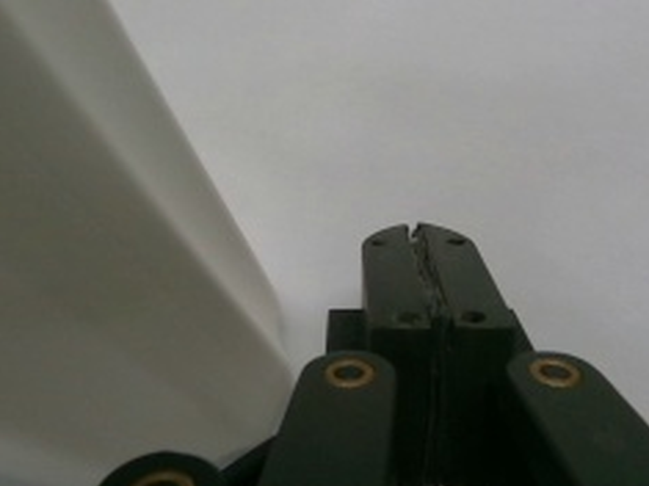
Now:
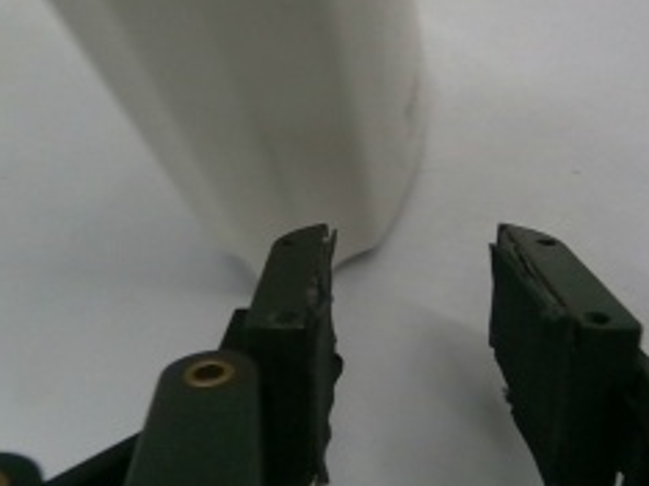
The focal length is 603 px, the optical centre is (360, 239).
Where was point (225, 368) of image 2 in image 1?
on the gripper
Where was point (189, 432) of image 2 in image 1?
on the gripper
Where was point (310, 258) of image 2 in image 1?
on the gripper
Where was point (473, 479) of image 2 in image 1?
out of view
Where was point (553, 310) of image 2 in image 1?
on the gripper
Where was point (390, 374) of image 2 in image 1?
out of view
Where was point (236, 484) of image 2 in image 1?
on the gripper
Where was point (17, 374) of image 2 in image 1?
out of view
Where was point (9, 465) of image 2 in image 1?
on the gripper
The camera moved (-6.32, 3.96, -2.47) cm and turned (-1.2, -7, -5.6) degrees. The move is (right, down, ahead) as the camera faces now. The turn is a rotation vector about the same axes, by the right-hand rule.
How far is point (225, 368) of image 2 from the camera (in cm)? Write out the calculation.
Same point in image 1: it moves with the camera, so can't triangulate
Depth by eye ~ 6.8 cm
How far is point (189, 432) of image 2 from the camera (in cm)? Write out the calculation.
Same point in image 1: it moves with the camera, so can't triangulate
Depth by eye ~ 5.9 cm
